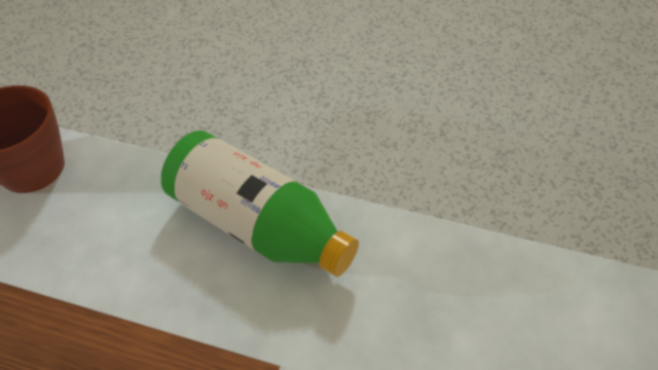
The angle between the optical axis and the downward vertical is 39°.
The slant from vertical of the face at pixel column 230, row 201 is 47°.
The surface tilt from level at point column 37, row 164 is 79°.
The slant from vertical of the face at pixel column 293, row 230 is 47°.
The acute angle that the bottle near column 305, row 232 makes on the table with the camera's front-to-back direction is 52°.
